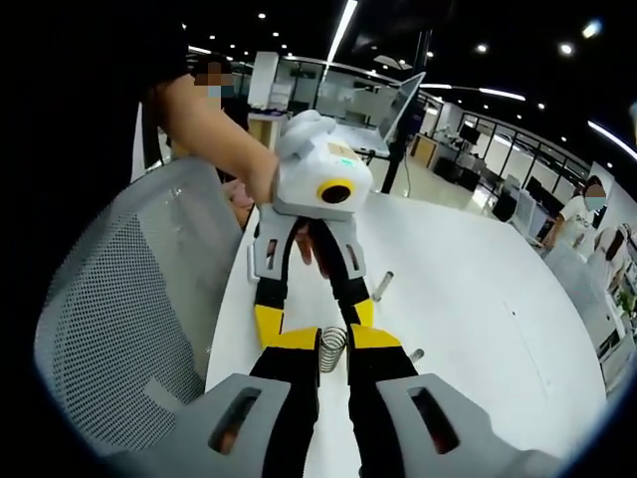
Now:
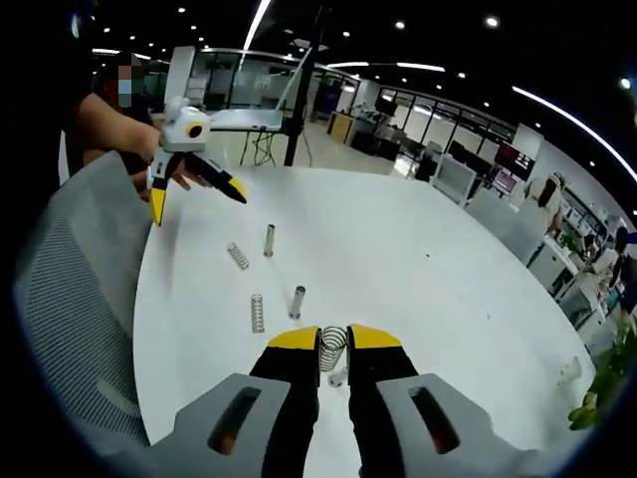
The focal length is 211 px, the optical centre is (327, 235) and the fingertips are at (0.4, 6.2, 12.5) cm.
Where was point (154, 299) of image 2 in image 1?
[234, 320]
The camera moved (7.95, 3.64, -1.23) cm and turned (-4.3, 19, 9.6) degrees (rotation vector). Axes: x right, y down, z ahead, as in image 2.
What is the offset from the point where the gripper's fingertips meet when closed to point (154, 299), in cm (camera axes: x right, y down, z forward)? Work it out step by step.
Same point in image 1: (234, 320)
Lens distortion: too large to triangulate
Estimated depth ≈ 20.8 cm
Right of the camera ≈ -23.9 cm
Down from the camera ≈ 8.9 cm
From the fingertips = (right, down, depth) - fingertips = (-23.9, 8.9, 20.8) - (0.4, 6.2, 12.5) = (-24.3, 2.7, 8.3) cm
If I closed now, would that point be between the fingertips? no
